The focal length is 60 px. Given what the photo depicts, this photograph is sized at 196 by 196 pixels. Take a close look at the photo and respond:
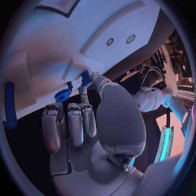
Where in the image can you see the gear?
(62, 95)

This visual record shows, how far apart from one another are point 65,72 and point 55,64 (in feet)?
0.103

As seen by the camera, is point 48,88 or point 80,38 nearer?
point 80,38

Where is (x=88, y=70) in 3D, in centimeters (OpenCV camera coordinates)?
(-2.0, -5.3, 12.5)

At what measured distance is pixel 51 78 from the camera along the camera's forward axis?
0.079 m

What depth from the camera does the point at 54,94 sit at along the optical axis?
141 mm

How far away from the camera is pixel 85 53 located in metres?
0.073

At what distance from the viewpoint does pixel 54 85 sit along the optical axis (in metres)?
0.106

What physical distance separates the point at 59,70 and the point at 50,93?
8.1 cm

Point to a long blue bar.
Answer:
(9, 104)

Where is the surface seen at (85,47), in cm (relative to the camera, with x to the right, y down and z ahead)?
(-1.7, -5.8, 6.5)

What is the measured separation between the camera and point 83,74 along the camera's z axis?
4.78 inches

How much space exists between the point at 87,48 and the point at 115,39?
4.8 centimetres

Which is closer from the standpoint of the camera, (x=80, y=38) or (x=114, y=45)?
(x=80, y=38)

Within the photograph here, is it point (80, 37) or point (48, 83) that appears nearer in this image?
point (80, 37)

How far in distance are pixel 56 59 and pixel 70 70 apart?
0.109 ft

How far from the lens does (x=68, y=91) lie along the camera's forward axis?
0.549ft

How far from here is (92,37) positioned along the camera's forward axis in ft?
0.185

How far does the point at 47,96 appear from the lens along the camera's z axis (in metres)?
0.123
